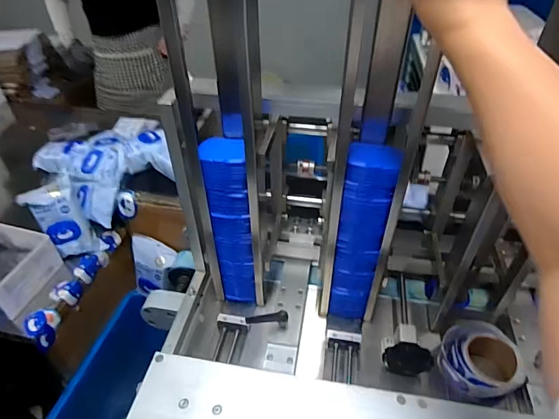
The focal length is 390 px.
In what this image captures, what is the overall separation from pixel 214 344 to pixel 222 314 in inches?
2.16

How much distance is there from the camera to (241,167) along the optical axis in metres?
0.538

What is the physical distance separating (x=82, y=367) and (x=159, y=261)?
1.157 ft

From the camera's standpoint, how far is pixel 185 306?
2.308ft

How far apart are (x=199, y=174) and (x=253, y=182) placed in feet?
0.259

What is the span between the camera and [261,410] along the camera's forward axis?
56.0 cm

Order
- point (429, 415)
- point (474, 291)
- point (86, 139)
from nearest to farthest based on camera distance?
1. point (429, 415)
2. point (474, 291)
3. point (86, 139)

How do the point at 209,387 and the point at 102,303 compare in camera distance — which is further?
the point at 102,303

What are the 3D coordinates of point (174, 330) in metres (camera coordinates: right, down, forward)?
(-0.180, 0.209, 0.668)

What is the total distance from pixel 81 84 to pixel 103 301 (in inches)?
54.61

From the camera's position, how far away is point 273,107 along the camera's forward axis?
595mm

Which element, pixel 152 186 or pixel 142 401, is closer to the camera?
pixel 142 401

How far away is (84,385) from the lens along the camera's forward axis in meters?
1.044

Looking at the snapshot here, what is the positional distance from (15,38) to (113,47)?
1.639ft

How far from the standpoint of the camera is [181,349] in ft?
2.202

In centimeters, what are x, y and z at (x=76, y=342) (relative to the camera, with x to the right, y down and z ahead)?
(-55.8, 36.6, 106.9)

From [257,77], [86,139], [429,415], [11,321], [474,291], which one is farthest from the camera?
[86,139]

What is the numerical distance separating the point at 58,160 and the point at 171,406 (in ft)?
3.733

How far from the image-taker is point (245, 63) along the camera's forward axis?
438mm

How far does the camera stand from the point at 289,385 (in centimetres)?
59.3

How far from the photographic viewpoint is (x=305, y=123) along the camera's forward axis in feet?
2.071

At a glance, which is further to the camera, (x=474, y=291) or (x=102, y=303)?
(x=102, y=303)

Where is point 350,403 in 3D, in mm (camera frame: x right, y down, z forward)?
(103, 281, 561)
